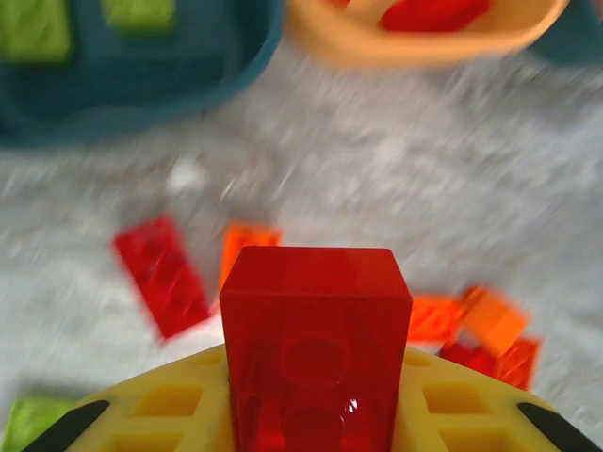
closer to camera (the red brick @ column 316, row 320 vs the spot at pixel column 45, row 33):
The red brick @ column 316, row 320
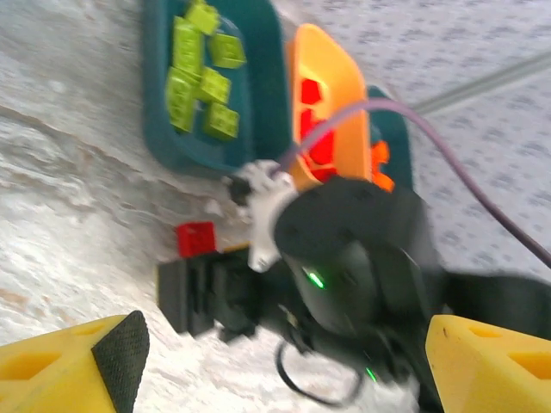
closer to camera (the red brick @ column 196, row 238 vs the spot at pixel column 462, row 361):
The spot at pixel column 462, row 361
